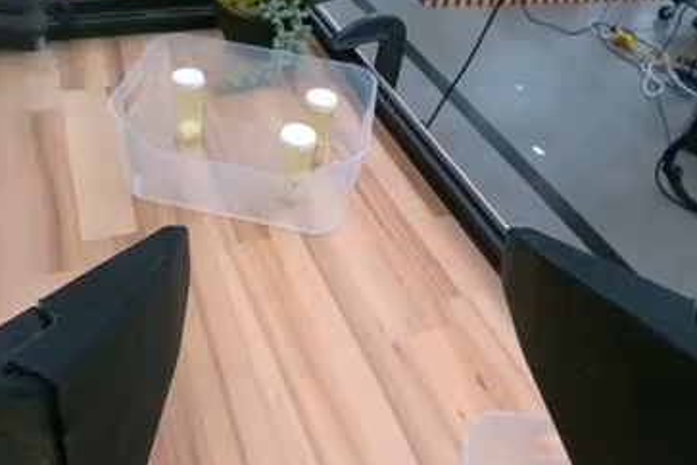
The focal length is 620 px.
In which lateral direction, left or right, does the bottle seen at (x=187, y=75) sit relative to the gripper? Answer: Left.
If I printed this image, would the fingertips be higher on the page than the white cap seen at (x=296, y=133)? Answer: No.
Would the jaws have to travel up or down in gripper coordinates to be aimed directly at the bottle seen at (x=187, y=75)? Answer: Down.
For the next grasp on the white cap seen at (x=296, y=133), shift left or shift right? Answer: Left.
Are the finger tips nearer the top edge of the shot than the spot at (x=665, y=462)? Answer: Yes.
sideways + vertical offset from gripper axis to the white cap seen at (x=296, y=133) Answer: 0.4 in to the left, then 4.2 in down.
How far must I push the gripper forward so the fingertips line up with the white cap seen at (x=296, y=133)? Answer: Approximately 14.1 in.
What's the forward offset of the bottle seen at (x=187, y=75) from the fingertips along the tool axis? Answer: Approximately 16.7 in.
